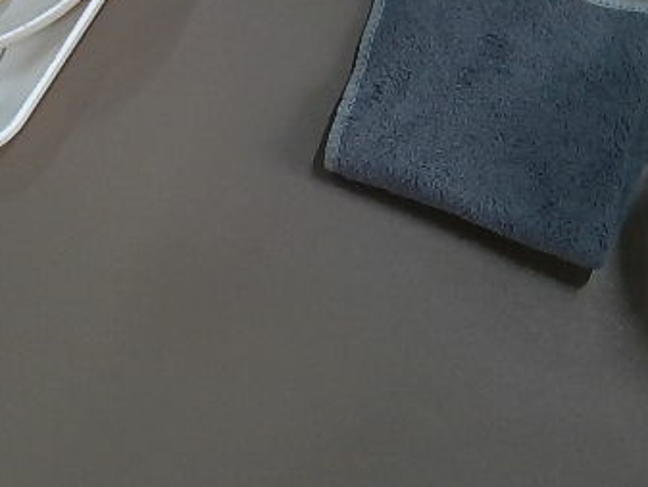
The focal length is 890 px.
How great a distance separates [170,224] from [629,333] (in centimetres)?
19.2

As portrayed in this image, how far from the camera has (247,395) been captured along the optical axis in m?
0.35

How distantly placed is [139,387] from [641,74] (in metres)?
0.25

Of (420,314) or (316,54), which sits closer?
(420,314)

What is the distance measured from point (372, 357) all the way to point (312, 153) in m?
0.09

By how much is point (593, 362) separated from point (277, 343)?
12.4cm

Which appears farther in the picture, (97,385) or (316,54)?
(316,54)

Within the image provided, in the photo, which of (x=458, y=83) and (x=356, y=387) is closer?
(x=356, y=387)

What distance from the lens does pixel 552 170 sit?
0.38 metres

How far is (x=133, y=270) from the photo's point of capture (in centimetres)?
36.9

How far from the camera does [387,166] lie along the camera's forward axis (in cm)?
37.0

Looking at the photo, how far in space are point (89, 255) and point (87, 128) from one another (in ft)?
0.20

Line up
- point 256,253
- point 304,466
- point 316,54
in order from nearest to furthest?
point 304,466
point 256,253
point 316,54

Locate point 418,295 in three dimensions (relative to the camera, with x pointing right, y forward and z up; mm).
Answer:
(38, 369, -21)

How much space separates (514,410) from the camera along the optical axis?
0.35 m

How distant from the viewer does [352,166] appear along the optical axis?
0.37 m

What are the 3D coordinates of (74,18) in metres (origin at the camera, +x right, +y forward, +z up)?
(-0.115, 0.399, 0.104)

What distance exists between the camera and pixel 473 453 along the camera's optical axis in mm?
350

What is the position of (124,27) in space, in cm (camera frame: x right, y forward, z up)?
(-9.3, 40.4, 10.0)

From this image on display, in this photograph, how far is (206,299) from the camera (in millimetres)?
366

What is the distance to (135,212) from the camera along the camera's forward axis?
1.237 ft

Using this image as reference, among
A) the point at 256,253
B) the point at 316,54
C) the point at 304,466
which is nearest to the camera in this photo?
the point at 304,466

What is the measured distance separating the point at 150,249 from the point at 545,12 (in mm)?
202
